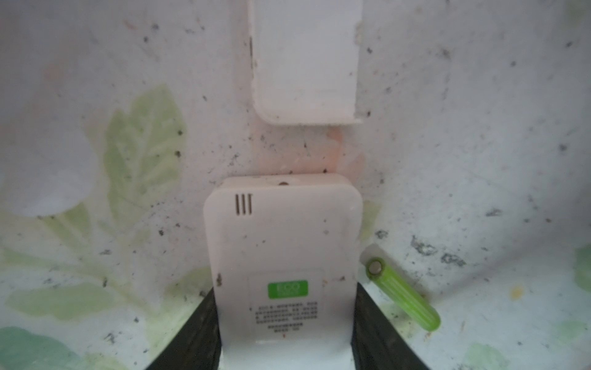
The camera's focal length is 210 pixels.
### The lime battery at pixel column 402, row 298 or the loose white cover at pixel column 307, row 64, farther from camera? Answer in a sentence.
Of the lime battery at pixel column 402, row 298 and the loose white cover at pixel column 307, row 64, the camera is farther from the lime battery.

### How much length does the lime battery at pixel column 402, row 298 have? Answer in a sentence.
Judging from the image, the lime battery at pixel column 402, row 298 is about 4.5 cm long.

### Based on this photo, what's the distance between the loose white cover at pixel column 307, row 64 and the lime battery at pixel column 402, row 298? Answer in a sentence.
Measured in 3D, the distance from the loose white cover at pixel column 307, row 64 to the lime battery at pixel column 402, row 298 is 9.9 cm.

